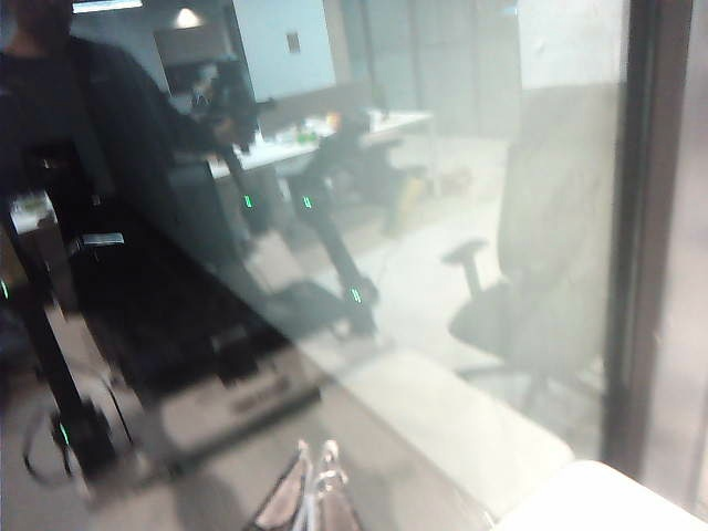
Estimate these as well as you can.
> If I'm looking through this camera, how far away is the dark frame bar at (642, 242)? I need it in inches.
29.5 in
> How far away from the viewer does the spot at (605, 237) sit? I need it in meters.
0.777 m
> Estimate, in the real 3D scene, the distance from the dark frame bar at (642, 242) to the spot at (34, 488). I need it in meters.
1.156 m
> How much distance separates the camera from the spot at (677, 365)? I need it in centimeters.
84.7 cm
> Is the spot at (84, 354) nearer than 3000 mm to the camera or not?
yes
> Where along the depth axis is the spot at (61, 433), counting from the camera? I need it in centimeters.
87.1 cm
